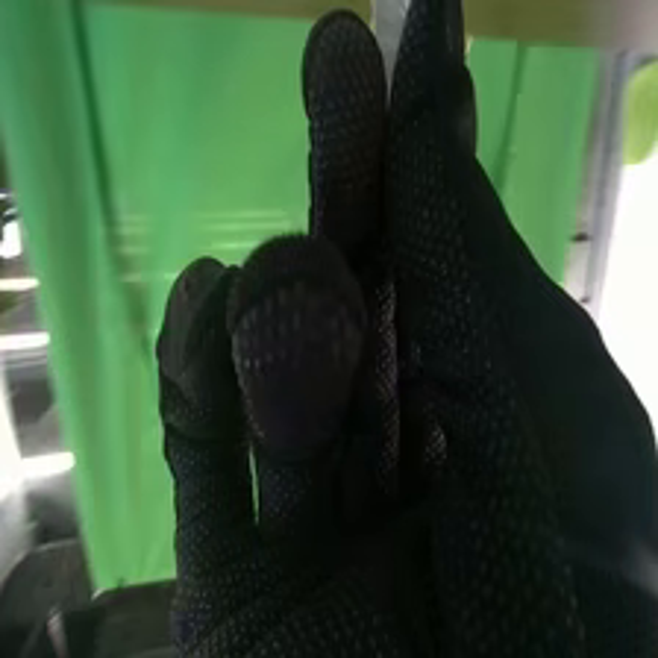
| the spot at pixel 57,304 observed depth (inches) | 42.1 |
| the spot at pixel 177,33 observed depth (inches) | 39.6 |
| the spot at pixel 98,142 observed depth (inches) | 40.6 |
